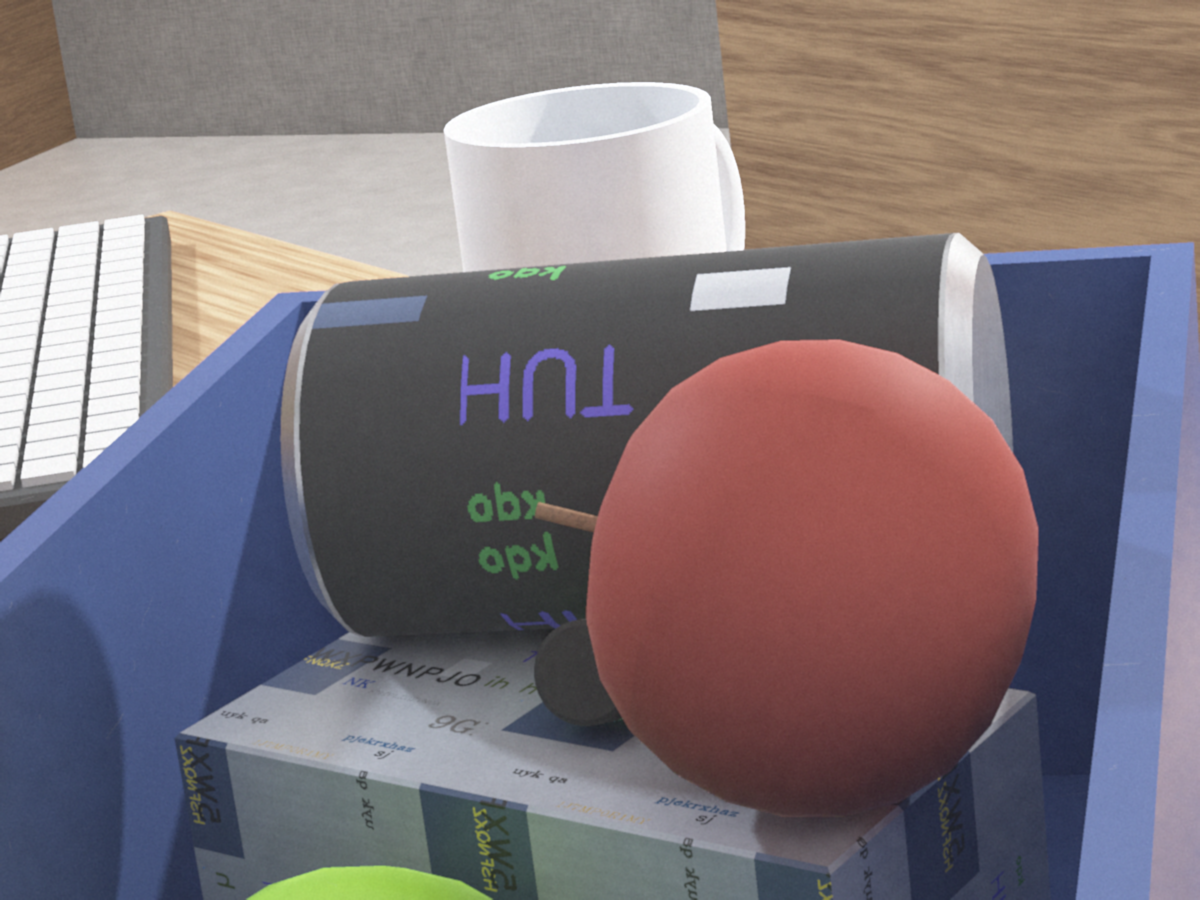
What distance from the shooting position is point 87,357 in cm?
99.0

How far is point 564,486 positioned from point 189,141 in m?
4.585

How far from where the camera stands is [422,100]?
4782 millimetres

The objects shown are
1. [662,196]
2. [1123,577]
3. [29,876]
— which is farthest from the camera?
[662,196]

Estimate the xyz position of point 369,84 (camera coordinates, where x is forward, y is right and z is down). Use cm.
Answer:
(481.5, -39.6, -62.8)

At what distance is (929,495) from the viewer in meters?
0.398

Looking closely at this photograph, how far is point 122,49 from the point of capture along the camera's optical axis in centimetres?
500.7

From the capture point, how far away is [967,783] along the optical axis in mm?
450

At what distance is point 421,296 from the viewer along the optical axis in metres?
0.498

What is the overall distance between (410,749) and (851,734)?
10.2cm

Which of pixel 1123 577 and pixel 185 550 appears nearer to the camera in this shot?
pixel 1123 577

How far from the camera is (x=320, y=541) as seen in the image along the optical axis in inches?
19.31

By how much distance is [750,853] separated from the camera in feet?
1.393

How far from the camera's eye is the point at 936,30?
1302 mm

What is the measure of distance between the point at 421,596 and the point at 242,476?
0.094 metres

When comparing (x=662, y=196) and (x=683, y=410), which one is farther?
(x=662, y=196)

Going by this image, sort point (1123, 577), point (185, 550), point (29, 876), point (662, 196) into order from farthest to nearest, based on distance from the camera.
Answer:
1. point (662, 196)
2. point (185, 550)
3. point (29, 876)
4. point (1123, 577)

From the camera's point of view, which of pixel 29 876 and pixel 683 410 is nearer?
pixel 683 410

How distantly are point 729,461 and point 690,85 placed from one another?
165.51 inches

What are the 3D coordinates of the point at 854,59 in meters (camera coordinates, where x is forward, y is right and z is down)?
(1.355, 0.123, -0.189)

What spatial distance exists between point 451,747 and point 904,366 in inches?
4.32

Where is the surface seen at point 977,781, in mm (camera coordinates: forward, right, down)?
(453, 61, 54)

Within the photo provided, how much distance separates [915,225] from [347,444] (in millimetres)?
896
